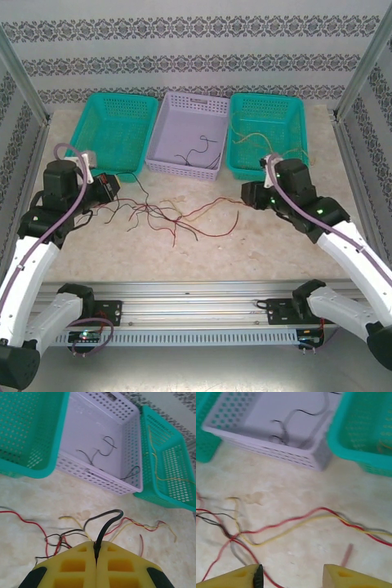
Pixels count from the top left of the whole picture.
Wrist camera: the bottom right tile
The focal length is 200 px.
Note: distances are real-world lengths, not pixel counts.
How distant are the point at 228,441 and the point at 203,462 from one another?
3.61 inches

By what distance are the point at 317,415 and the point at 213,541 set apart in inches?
12.70

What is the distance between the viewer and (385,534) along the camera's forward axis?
280 mm

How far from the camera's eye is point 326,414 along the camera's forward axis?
39.6cm

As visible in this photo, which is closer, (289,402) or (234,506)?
(234,506)

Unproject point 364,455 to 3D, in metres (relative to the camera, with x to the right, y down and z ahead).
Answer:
(0.079, -0.038, 0.224)

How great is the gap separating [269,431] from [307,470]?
13.8cm

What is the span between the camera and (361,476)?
327 mm

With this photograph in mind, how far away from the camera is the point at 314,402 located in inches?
16.54

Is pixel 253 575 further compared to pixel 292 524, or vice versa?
pixel 292 524

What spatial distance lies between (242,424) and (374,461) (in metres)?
0.348

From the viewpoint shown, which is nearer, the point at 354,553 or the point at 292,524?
the point at 354,553

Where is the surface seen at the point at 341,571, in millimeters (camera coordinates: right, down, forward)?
(20, 34, 80)

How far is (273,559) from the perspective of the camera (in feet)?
1.052

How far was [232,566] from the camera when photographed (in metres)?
0.340

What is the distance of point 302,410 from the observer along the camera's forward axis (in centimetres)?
42.0

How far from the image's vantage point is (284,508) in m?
0.351
